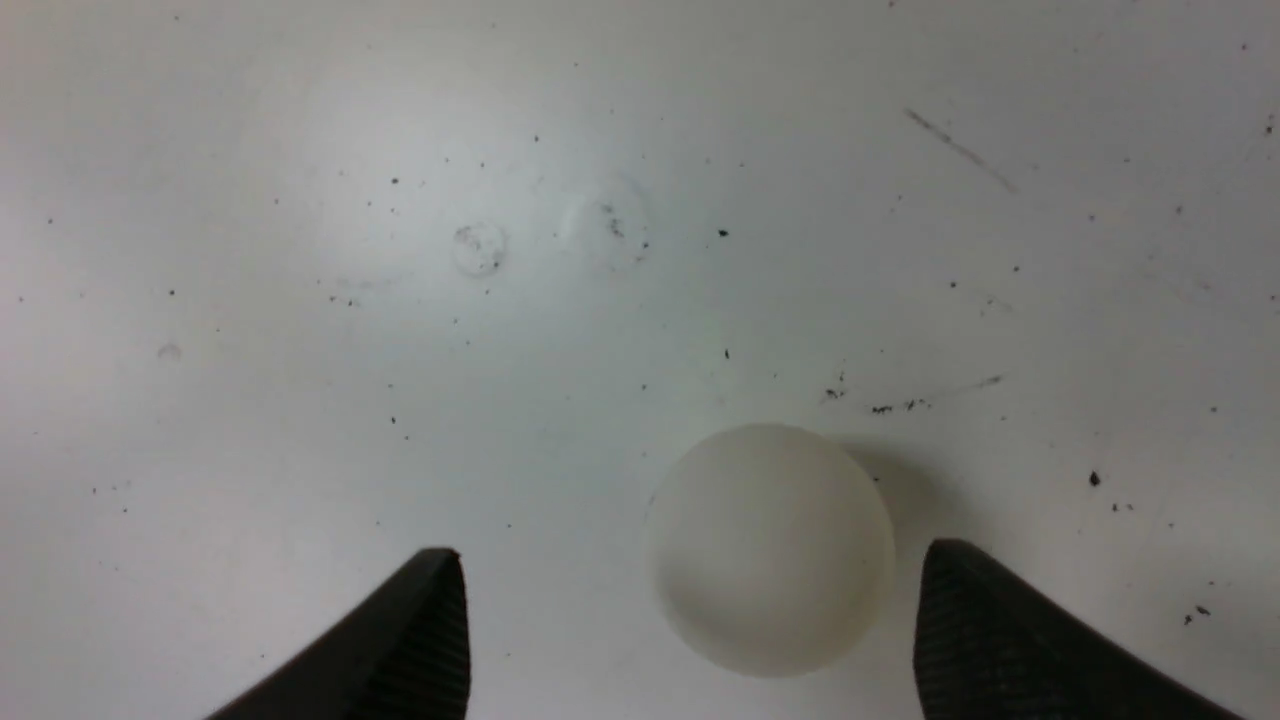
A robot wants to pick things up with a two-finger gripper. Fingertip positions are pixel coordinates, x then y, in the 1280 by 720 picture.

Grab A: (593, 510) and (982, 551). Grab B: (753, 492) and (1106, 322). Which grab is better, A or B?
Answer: A

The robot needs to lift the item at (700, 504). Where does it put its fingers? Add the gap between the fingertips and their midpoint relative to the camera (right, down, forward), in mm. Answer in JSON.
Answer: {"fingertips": [[641, 412], [922, 660]], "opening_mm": 64, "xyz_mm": [20, 27, 158]}

